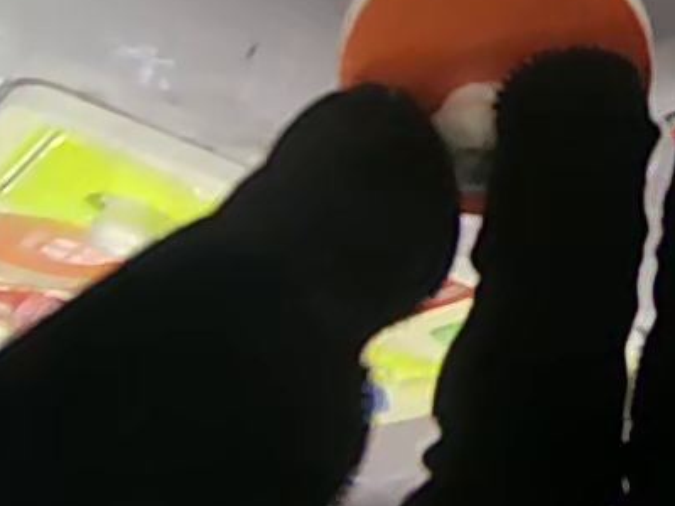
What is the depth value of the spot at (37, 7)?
17.3 cm
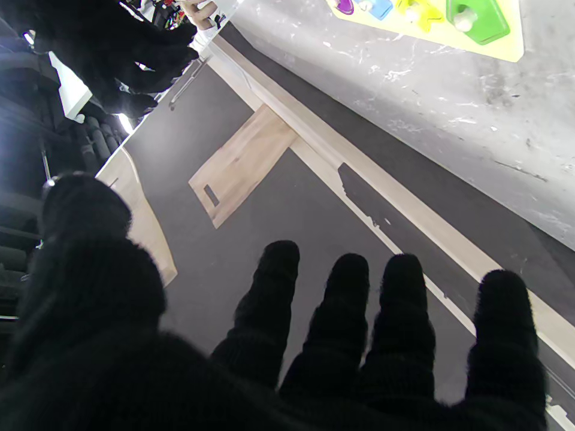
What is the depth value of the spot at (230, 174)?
86.2 cm
